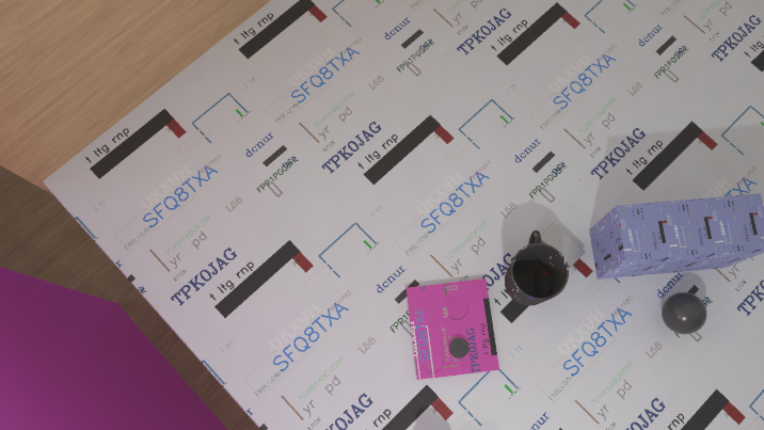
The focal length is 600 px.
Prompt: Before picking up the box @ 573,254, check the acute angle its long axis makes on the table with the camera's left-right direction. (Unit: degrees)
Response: 46

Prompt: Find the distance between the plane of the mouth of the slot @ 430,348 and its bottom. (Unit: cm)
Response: 0.3

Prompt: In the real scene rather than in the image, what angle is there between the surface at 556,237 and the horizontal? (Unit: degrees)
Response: 0

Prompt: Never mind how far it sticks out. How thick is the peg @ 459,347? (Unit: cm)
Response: 3.1

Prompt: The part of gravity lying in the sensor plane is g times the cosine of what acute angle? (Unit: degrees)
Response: 73

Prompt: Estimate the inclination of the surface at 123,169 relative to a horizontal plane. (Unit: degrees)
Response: 0

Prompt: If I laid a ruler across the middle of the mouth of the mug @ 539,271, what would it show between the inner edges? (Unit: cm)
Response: 8.2

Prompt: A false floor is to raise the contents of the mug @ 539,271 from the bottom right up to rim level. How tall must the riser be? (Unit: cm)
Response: 8.6

